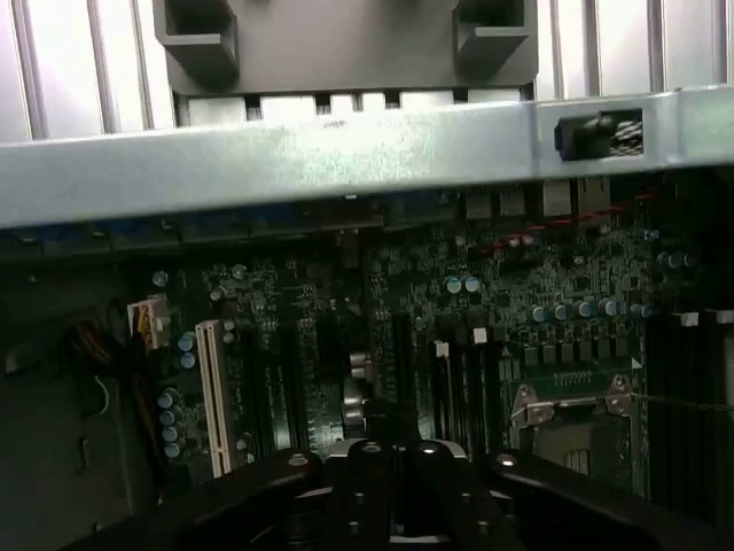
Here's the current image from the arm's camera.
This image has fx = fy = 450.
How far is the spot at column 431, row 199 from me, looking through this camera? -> 13.4 centimetres
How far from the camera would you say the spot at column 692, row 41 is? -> 26.7 centimetres
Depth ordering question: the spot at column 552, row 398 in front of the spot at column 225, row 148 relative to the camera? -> No
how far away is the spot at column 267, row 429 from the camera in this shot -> 24.8 centimetres
